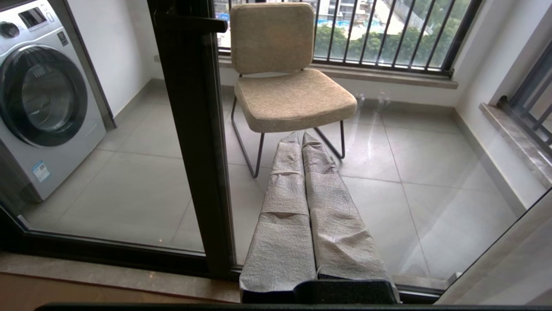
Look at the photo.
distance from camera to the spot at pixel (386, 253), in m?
1.29 m.

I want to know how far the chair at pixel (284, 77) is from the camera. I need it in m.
1.71 m.

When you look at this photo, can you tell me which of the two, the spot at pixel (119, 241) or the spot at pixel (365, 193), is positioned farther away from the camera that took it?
The spot at pixel (365, 193).

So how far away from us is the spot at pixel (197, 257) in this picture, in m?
1.14 m.

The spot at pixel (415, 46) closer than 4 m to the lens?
Yep.

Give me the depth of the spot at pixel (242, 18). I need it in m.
1.51 m.

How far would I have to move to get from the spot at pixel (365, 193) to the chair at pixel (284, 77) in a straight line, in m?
0.83 m.

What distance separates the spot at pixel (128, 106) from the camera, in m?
1.97 m.

